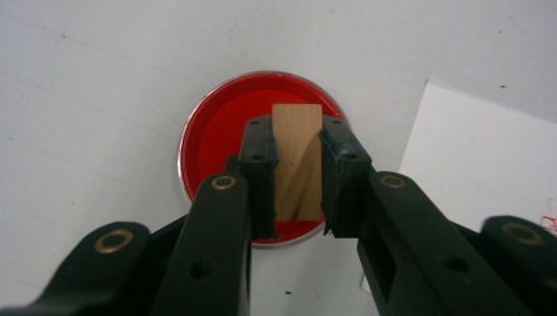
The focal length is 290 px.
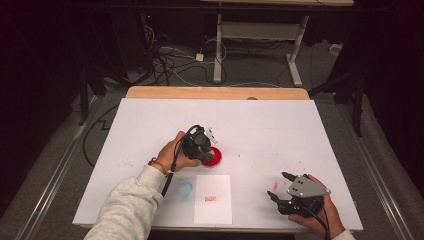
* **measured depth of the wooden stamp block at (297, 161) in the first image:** 9.7 cm
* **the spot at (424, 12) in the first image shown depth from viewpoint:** 14.7 cm
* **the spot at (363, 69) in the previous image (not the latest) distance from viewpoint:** 14.4 cm
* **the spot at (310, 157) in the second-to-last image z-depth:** 9.7 cm
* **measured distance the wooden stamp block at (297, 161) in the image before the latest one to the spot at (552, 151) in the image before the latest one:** 13.1 cm
